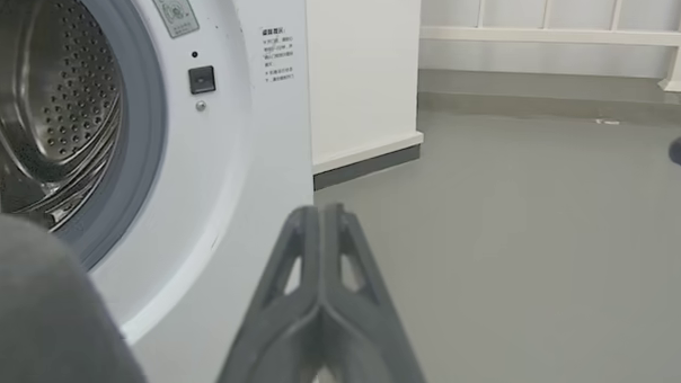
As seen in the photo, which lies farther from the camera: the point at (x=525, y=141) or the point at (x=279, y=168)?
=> The point at (x=525, y=141)
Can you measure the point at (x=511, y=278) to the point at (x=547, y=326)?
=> 12.6 cm
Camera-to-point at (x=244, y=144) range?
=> 50.1 cm
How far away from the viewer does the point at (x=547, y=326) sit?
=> 88.8 cm
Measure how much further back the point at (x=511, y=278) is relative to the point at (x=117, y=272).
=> 50.5 cm
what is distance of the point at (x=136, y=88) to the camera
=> 44.1 cm
